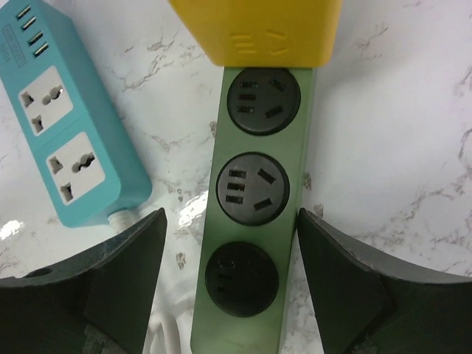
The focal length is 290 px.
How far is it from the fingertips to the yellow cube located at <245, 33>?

8.6 cm

